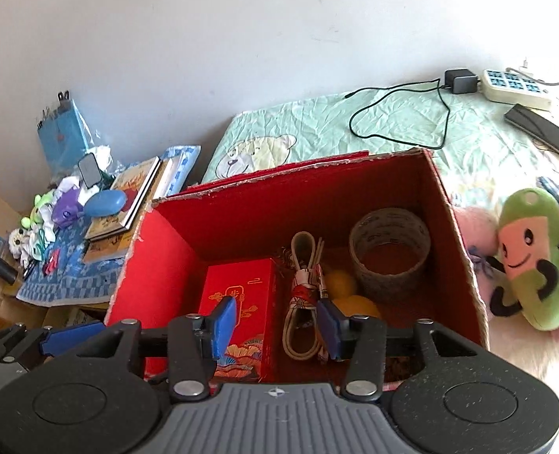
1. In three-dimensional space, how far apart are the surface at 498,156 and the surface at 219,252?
43.5 cm
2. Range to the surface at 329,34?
48.8 cm
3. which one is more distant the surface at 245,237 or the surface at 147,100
the surface at 147,100
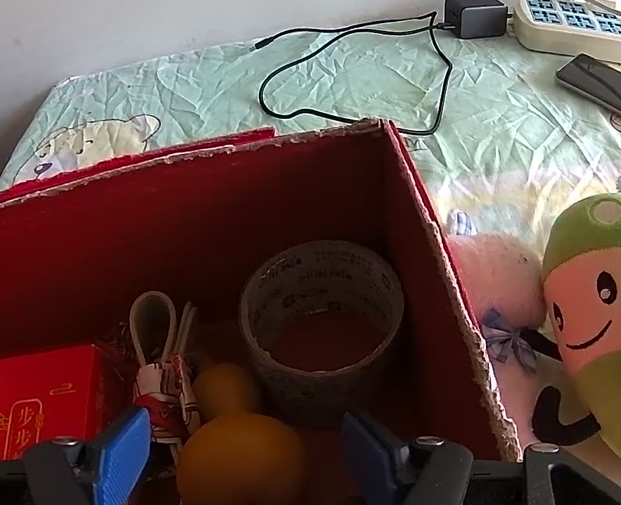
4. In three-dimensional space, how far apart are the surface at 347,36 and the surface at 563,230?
41.2 cm
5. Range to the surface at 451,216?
33.3 cm
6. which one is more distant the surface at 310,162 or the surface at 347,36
the surface at 347,36
